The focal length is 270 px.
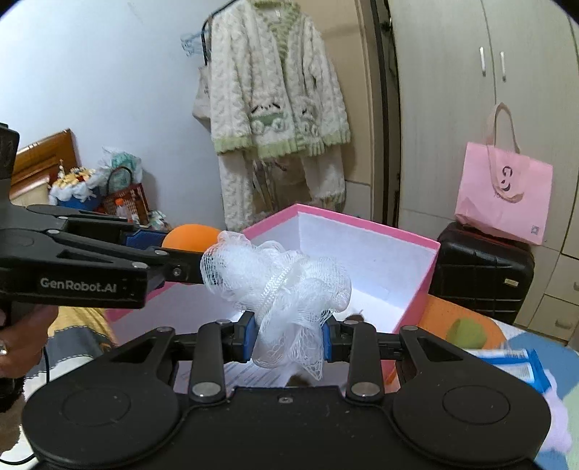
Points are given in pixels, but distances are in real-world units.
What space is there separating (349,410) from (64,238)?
0.444 feet

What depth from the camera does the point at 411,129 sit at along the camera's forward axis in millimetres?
816

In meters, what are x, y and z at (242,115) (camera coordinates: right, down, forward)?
(-0.139, -0.439, 0.786)

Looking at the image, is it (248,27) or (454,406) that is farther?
(248,27)

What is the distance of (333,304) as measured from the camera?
0.123 metres

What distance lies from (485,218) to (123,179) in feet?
4.686

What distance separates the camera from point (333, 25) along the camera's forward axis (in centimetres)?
85.3

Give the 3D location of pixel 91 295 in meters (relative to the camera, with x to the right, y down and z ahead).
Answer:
(-0.076, 0.017, 0.086)

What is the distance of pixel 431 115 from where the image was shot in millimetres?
741

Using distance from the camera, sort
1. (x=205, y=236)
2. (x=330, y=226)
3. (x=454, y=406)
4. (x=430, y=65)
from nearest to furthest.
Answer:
(x=454, y=406) < (x=205, y=236) < (x=330, y=226) < (x=430, y=65)

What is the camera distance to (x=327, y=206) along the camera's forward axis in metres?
1.239

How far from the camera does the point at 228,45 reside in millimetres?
683

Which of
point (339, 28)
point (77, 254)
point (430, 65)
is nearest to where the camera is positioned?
point (77, 254)

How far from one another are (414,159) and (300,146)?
1.392 feet

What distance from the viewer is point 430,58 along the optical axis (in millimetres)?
636

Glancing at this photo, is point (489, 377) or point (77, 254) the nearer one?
point (489, 377)

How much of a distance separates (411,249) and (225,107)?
746 millimetres

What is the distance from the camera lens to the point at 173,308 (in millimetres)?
267

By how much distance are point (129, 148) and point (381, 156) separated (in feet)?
3.948

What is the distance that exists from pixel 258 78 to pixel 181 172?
0.763 m

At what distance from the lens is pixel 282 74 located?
0.814 m

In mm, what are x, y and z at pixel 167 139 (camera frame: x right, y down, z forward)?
(-616, -588, 1235)

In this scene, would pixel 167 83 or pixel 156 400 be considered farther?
pixel 167 83
